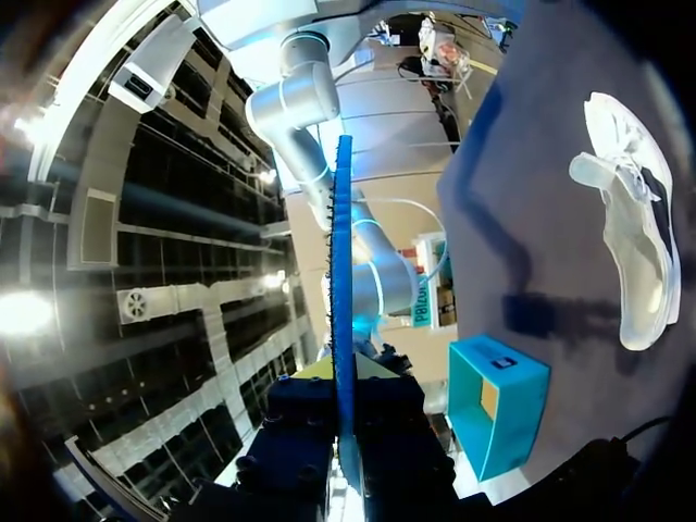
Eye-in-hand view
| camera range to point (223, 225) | 15.7 feet |
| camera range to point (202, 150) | 13.2 feet |
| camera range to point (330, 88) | 1.1 feet |
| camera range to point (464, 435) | 1.6 feet |
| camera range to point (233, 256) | 16.6 feet |
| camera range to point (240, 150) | 17.3 feet |
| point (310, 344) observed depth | 23.4 feet |
